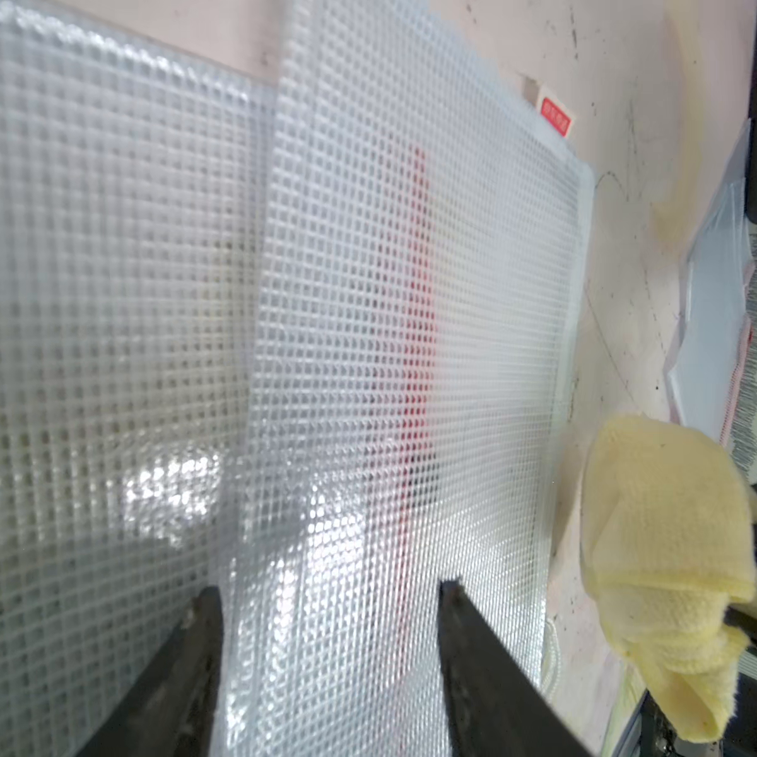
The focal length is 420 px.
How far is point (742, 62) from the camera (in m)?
0.397
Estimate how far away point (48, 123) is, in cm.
6.8
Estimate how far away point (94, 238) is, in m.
0.074
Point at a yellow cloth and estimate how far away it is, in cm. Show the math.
Position in the image: (665, 511)
Endpoints: (644, 681), (688, 429)
Apparent size = √((688 − 644)² + (681 − 429)²) = 256 px
True size ≈ 9.7 cm
Depth = focal length × true size ÷ apparent size = 420 × 9.7 ÷ 256 = 15.9 cm
